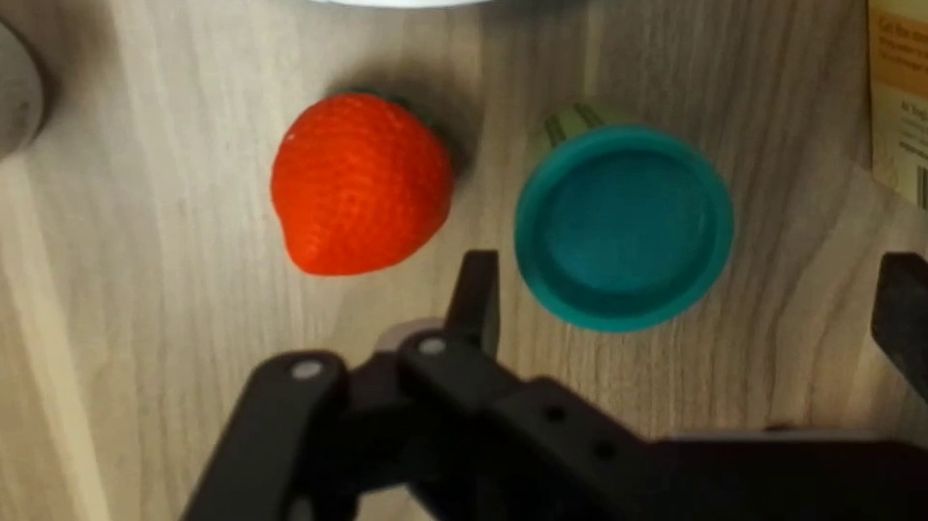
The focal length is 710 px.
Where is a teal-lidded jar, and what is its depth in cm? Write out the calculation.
Location: (624, 211)
Edges: (519, 203), (732, 240)
Apparent size = √((732 - 519)² + (240 - 203)²) = 216 px
Physical size ≈ 5.1 cm
Depth = focal length × physical size / apparent size = 710 × 5.1 / 216 = 16.8 cm
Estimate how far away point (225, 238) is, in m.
0.207
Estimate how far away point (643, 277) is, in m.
0.170
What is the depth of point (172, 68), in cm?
18.8
